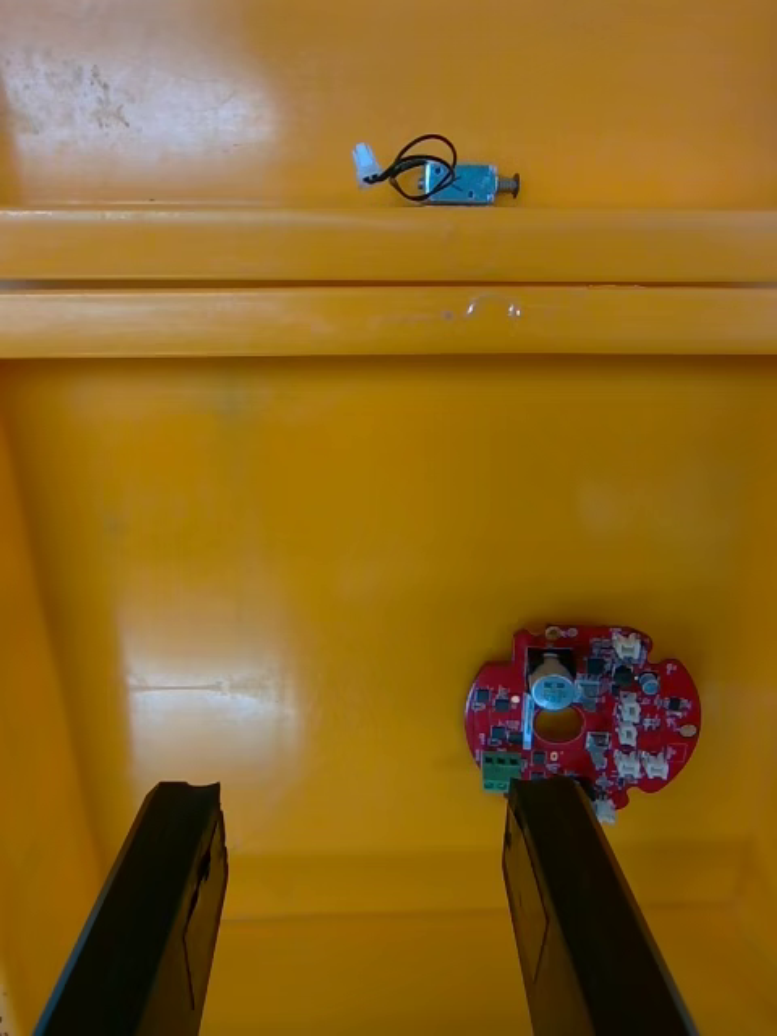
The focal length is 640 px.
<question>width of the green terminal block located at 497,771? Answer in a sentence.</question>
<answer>A grasp on the green terminal block located at 497,771 requires a jaw opening of about 1.6 cm.</answer>
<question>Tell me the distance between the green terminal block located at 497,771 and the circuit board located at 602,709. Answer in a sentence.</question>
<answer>The green terminal block located at 497,771 and the circuit board located at 602,709 are 4.9 cm apart.</answer>
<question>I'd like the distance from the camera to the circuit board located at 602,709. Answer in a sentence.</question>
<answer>The range from the camera to the circuit board located at 602,709 is 24.3 cm.</answer>
